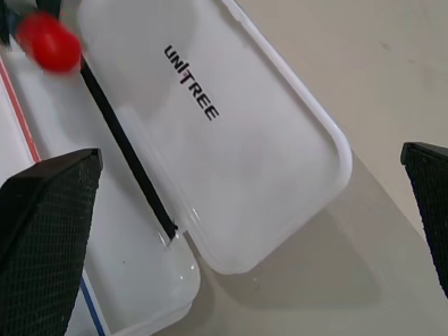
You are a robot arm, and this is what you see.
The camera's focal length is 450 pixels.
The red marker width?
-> 2.1cm
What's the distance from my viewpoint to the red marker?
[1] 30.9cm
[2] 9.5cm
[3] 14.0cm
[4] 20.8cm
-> 4
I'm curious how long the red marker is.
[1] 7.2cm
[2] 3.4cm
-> 2
